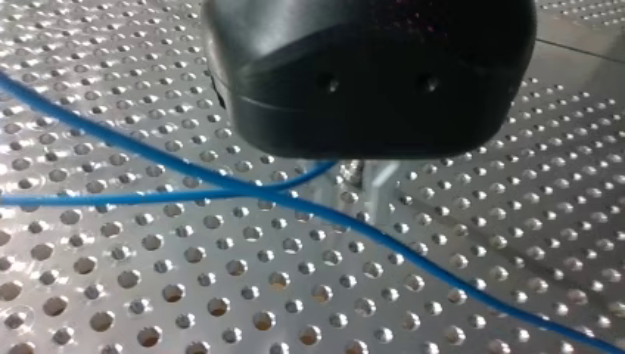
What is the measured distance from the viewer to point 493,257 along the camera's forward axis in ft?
0.744

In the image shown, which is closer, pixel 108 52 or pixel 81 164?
pixel 81 164

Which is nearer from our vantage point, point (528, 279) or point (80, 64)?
point (528, 279)

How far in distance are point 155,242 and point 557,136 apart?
261 millimetres

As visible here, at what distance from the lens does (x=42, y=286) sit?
0.184m

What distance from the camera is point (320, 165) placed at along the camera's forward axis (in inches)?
9.80

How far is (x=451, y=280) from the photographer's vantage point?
21.2 cm

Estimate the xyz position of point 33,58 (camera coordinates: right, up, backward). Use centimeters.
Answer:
(-17.4, 7.9, -27.7)

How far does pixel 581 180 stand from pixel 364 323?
175 millimetres

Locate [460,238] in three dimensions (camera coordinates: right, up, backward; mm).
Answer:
(75, -27, -232)

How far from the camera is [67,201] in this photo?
0.212 metres

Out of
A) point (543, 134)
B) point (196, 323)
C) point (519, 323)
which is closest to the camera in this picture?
point (196, 323)

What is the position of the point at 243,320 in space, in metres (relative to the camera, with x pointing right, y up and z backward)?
(-0.030, -0.056, -0.186)

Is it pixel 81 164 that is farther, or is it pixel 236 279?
pixel 81 164

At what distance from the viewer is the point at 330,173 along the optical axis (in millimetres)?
249

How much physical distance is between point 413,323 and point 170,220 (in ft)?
0.398

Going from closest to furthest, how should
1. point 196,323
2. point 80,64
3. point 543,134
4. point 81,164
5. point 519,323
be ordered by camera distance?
point 196,323 < point 519,323 < point 81,164 < point 80,64 < point 543,134

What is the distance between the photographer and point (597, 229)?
0.820ft

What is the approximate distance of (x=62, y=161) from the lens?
0.227 m

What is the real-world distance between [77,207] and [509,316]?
0.675 feet

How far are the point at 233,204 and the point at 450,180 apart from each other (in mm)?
124

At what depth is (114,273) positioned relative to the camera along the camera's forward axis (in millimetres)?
192

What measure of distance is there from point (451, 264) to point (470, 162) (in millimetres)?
78
